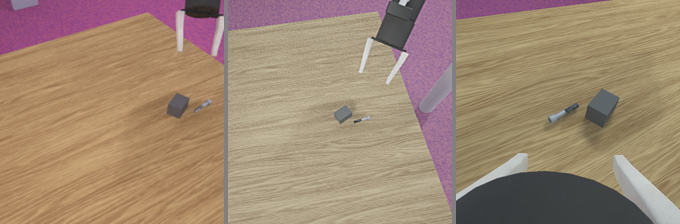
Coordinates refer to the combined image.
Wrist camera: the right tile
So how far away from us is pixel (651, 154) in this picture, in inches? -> 9.3 inches
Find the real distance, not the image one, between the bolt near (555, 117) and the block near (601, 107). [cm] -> 6.3 centimeters
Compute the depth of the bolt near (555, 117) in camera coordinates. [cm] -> 24.8 centimeters
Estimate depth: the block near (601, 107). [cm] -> 24.2 centimeters
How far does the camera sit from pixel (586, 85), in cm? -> 30.8 centimeters
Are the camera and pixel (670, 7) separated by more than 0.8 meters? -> no
